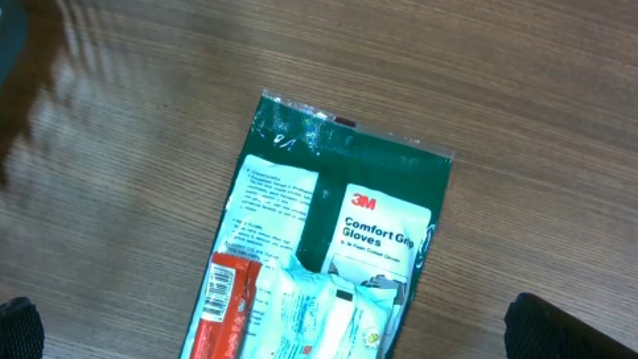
Estimate the camera's range to the surface at (621, 3). Report lengths in mm. Reply in plain English.
About 350 mm.

Which is further off, the surface at (337, 355) or the surface at (505, 181)? Reply in plain English.
The surface at (505, 181) lies farther out.

Need depth of the surface at (188, 141) from the camera. Report lengths in mm. Reply in plain English.
It's 295 mm away.

depth of the surface at (237, 102)
Report lengths in mm. Reply in plain English.
Estimated at 304 mm.

How long would a straight line from the surface at (149, 141) to the surface at (188, 141) be? Report lengths in mm. Reply in plain English.
The distance is about 27 mm.

please estimate depth for the surface at (149, 141)
Report lengths in mm. Reply in plain English.
Close to 292 mm.

